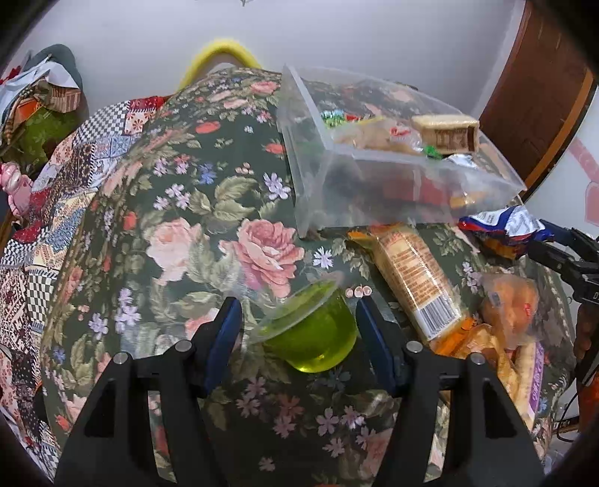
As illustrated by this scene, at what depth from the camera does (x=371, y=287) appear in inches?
5.85

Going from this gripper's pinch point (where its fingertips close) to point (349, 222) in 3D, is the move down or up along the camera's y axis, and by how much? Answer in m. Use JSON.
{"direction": "up", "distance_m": 0.049}

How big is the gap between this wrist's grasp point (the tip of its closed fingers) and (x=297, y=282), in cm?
2.0

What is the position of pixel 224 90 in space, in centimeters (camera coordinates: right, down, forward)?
(-12.5, -25.0, 30.6)

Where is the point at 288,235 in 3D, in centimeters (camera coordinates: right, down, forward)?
(-0.8, -0.4, 16.5)

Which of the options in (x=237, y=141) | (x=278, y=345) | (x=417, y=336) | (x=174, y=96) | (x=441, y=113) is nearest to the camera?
(x=278, y=345)

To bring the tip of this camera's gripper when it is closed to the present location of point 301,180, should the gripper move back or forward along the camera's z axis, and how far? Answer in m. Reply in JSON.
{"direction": "forward", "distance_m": 0.022}

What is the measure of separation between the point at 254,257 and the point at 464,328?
5.89 inches

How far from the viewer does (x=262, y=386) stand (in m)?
0.110

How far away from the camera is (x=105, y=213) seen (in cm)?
19.2

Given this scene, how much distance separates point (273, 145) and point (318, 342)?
18.1 centimetres

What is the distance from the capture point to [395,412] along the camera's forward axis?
0.100 m

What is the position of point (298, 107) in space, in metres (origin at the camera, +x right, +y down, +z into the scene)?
(-0.001, -0.095, 0.144)

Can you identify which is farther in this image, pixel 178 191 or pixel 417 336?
pixel 178 191

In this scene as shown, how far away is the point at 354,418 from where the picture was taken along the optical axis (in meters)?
0.101

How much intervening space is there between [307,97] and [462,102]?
7.133 feet

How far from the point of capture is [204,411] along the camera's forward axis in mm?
94

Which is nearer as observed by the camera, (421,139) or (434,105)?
(421,139)

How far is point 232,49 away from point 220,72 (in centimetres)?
72.7

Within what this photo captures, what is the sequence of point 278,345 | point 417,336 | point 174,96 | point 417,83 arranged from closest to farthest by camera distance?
point 278,345
point 417,336
point 174,96
point 417,83

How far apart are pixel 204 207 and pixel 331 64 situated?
1377 mm

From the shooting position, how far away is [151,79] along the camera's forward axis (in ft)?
2.692

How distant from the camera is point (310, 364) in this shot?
0.103m

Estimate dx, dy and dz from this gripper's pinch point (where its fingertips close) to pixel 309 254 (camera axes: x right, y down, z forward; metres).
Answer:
(0.006, -0.026, 0.028)

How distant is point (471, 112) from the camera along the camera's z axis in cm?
143.4

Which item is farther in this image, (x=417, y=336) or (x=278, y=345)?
(x=417, y=336)

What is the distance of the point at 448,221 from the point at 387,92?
0.161 m
